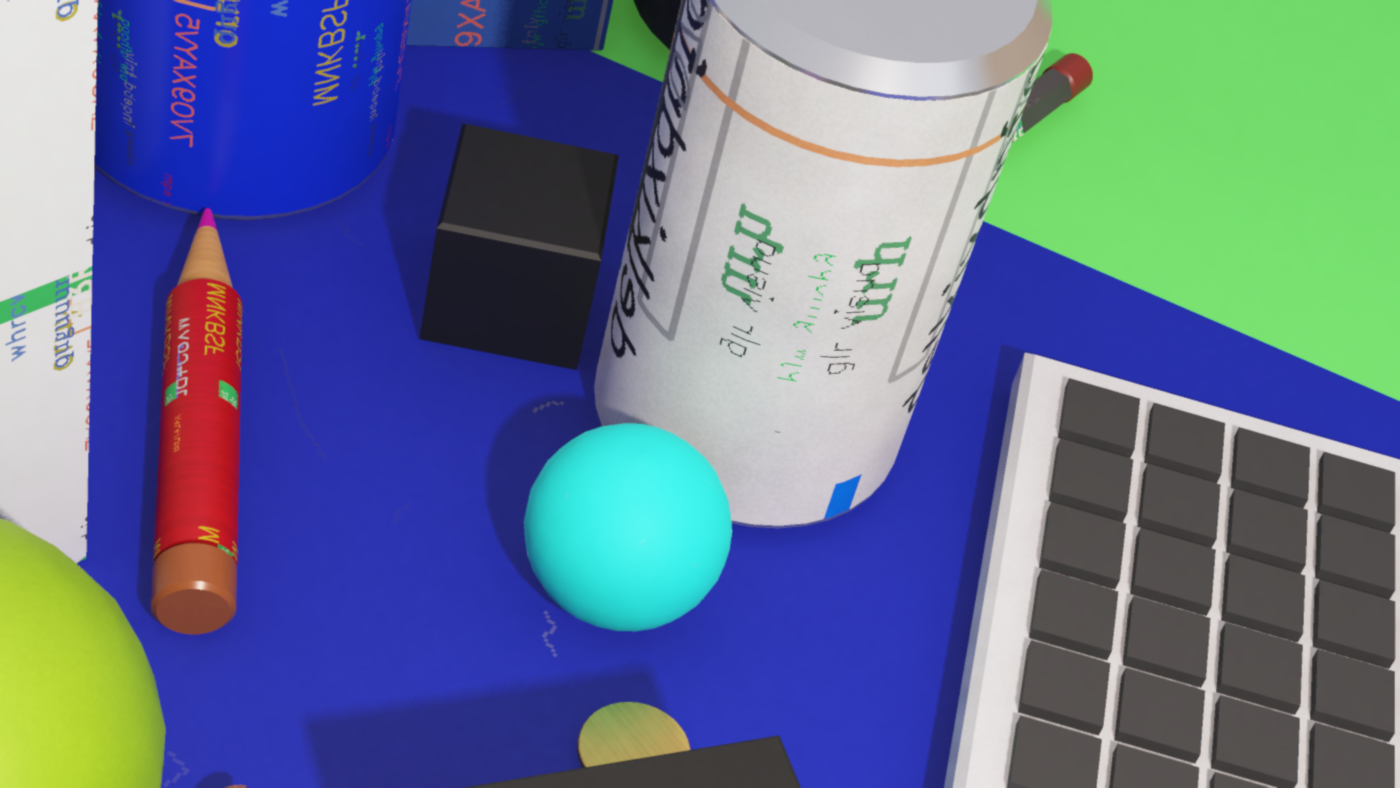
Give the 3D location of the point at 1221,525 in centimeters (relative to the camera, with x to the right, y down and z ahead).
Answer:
(10.9, 2.7, 50.9)

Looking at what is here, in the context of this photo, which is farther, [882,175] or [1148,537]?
[1148,537]

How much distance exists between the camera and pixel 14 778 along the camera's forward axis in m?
0.35

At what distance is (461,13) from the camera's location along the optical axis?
585 millimetres

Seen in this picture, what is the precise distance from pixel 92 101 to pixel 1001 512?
20.8 cm

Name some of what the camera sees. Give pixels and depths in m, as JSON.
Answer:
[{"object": "ball", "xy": [627, 527], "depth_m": 0.450}, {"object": "cube", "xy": [518, 246], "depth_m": 0.500}]

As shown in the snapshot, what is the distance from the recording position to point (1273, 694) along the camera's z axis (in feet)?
1.56

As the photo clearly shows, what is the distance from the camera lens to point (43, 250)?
40.0 cm

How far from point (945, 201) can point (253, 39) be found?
0.15 metres

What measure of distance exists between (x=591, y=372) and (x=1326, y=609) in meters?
0.16

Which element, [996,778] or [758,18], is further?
[996,778]

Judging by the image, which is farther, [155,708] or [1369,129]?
[1369,129]

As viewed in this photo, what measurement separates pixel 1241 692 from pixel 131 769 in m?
0.22

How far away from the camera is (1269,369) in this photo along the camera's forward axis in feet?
1.86

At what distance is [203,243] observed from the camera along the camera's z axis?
51.4 cm

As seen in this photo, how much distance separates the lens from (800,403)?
472mm

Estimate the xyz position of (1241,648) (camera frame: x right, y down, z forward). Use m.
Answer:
(0.107, 0.050, 0.482)

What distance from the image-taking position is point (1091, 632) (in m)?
0.48
